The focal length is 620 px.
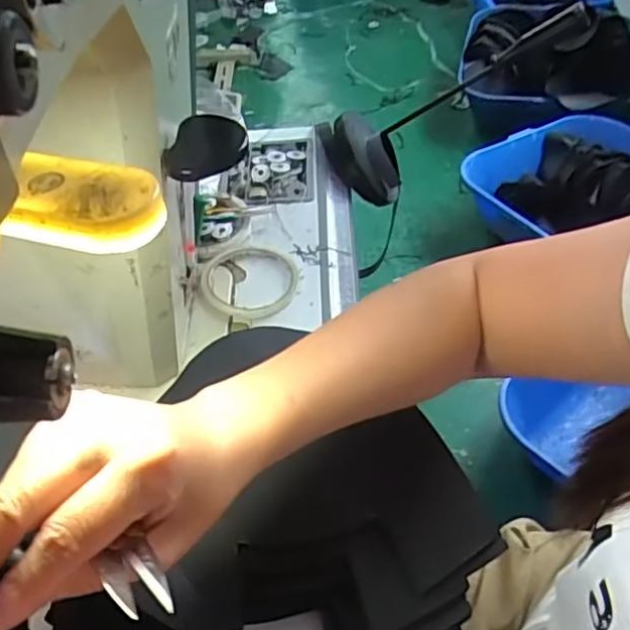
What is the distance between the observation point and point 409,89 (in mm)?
2340

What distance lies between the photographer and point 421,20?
248.5 cm

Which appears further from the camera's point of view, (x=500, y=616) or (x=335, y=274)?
(x=335, y=274)

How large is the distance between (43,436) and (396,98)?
2.299m

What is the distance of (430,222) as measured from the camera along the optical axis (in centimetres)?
184.3

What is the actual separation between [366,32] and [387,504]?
8.512ft

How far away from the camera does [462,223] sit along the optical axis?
1.873m

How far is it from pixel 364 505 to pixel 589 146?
1652 mm

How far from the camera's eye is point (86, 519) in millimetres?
196

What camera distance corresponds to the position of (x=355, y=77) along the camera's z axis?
2.455 meters

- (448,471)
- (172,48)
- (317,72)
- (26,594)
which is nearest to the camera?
(26,594)

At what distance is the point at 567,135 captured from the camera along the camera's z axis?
5.891 ft

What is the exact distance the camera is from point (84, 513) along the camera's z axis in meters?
0.196

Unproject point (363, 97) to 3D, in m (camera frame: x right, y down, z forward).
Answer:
(0.168, -0.789, 2.353)

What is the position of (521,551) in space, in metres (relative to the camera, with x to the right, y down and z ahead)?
(0.170, 0.197, 0.524)

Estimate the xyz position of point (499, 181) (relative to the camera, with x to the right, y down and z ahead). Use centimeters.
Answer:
(47.8, -34.6, 172.0)

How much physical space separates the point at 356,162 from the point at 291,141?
8.0 cm

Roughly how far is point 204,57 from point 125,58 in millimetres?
2469

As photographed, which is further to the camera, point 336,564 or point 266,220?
point 266,220

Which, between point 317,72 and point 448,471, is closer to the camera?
point 448,471

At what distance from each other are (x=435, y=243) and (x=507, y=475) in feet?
2.391

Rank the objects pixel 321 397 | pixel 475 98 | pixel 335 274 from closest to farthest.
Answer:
pixel 321 397 → pixel 335 274 → pixel 475 98

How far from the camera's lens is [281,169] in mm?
697
